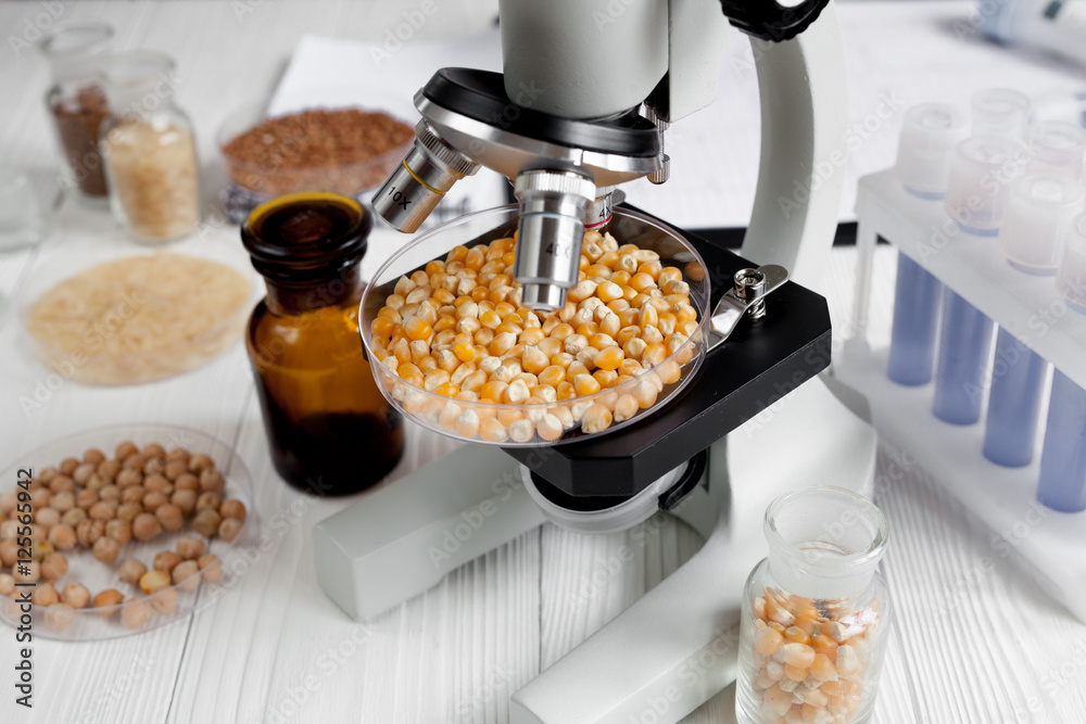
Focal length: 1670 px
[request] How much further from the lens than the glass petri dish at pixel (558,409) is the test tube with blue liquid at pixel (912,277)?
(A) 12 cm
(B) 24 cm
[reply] (A) 12 cm
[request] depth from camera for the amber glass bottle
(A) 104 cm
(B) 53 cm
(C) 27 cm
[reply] (B) 53 cm
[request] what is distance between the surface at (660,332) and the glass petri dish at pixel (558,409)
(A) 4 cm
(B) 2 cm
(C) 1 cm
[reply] (A) 4 cm
